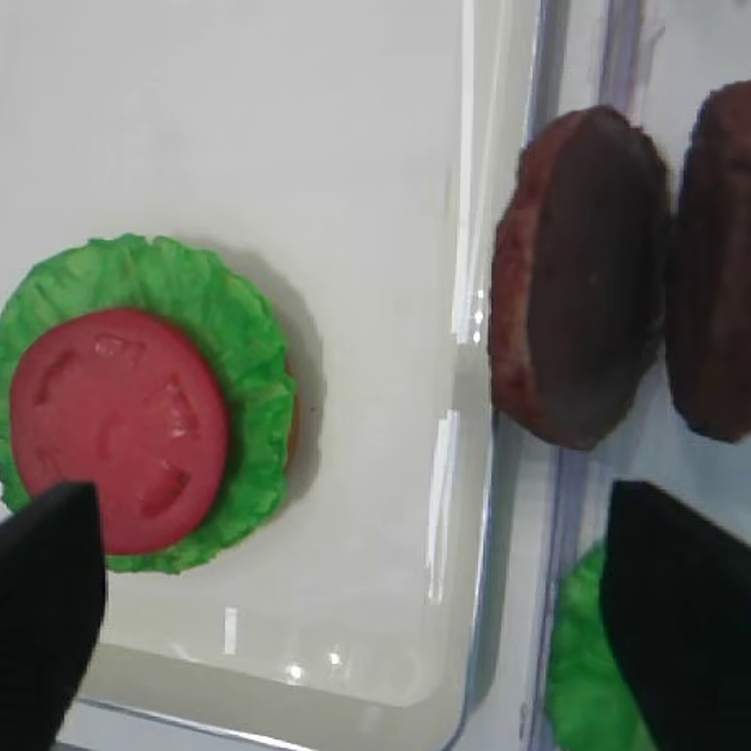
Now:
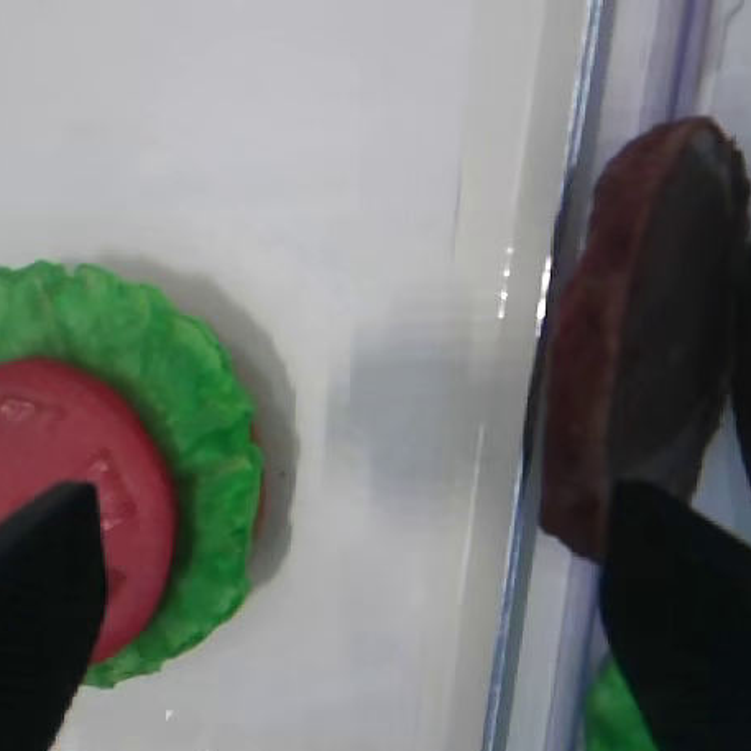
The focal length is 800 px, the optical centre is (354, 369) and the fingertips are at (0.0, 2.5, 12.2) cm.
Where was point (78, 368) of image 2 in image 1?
[154, 316]
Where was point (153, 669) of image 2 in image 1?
[210, 557]
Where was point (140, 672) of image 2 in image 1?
[199, 562]
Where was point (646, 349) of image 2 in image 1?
[561, 266]
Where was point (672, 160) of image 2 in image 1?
[574, 131]
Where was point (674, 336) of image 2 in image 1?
[593, 264]
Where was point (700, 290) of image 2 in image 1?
[618, 238]
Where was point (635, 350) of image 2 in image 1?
[550, 266]
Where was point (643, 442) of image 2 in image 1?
[570, 345]
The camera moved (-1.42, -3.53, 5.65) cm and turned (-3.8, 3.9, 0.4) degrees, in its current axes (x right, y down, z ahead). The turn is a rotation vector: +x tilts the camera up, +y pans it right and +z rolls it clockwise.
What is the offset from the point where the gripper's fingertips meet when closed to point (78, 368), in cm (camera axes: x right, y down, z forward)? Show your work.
Same point in image 1: (154, 316)
Lens distortion: small
Without the rotation = (154, 316) rotated by (3.8, -3.9, -0.4) degrees = (93, 262)
Shift in y = 262 - 368 = -106 px
Pixels from centre = 262 - 369 = -107 px
Depth = (focal length · move down - pixels from centre · move ahead) / shift = (800 · (-3.53) - (-107) · 5.65) / (-106) = (-2824 - (-604.55)) / (-106) = -2219.45 / (-106) = 20.9 cm
Right of the camera = (x - centre x) · depth / focal length = (78 - 354) · 20.9 / 800 = -7.2 cm
Down from the camera = (y - centre y) · depth / focal length = (368 - 369) · 20.9 / 800 = 0.0 cm
From the fingertips = (right, down, depth) - fingertips = (-7.2, 0.0, 20.9) - (0.0, 2.5, 12.2) = (-7.2, -2.5, 8.7) cm
If I closed now, would that point be between the fingertips? no
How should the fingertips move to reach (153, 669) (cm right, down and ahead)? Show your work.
Same point in image 1: (210, 557)
Lens distortion: small
Without the rotation = (210, 557) rotated by (3.8, -3.9, -0.4) degrees = (156, 505)
Shift in y = 505 - 669 = -164 px
Pixels from centre = 505 - 369 = 136 px
Depth = (focal length · move down - pixels from centre · move ahead) / shift = (800 · (-3.53) - 136 · 5.65) / (-164) = (-2824 - 768.4) / (-164) = -3592.4 / (-164) = 21.9 cm
Right of the camera = (x - centre x) · depth / focal length = (153 - 354) · 21.9 / 800 = -5.5 cm
Down from the camera = (y - centre y) · depth / focal length = (669 - 369) · 21.9 / 800 = 8.2 cm
From the fingertips = (right, down, depth) - fingertips = (-5.5, 8.2, 21.9) - (0.0, 2.5, 12.2) = (-5.5, 5.7, 9.7) cm
If I closed now, would that point be between the fingertips? no
